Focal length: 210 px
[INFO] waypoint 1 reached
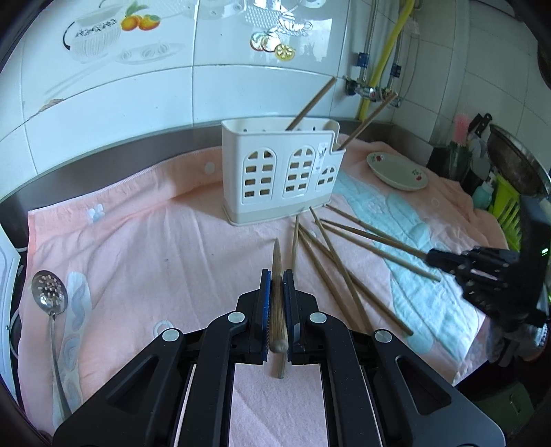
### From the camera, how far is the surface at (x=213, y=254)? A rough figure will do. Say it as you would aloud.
twenty-six centimetres

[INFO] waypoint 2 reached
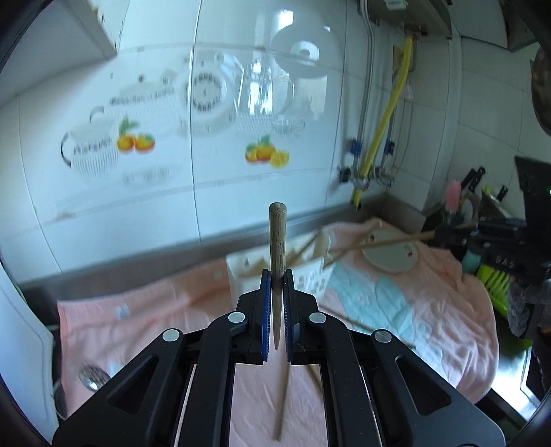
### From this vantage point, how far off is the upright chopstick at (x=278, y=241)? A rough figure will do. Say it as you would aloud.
eleven centimetres

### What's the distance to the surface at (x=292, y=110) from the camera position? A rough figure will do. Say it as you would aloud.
thirty-seven centimetres

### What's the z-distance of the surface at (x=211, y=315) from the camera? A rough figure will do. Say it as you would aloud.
thirty-seven centimetres

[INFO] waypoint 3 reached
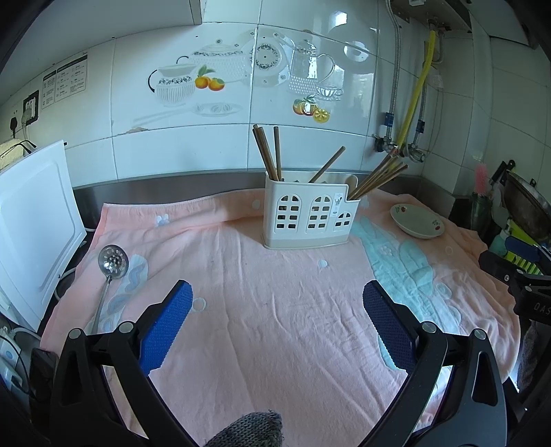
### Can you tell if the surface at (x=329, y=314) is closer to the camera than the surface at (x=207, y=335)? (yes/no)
no

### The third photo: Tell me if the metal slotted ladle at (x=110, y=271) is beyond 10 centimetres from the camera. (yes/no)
yes

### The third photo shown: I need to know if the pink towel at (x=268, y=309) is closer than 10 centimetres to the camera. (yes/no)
no

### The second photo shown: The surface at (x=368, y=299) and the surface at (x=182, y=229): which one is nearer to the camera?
the surface at (x=182, y=229)

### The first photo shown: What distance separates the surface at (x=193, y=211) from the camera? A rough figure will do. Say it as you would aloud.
thirty-two centimetres

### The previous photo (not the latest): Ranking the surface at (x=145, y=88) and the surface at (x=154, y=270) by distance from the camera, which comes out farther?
the surface at (x=154, y=270)

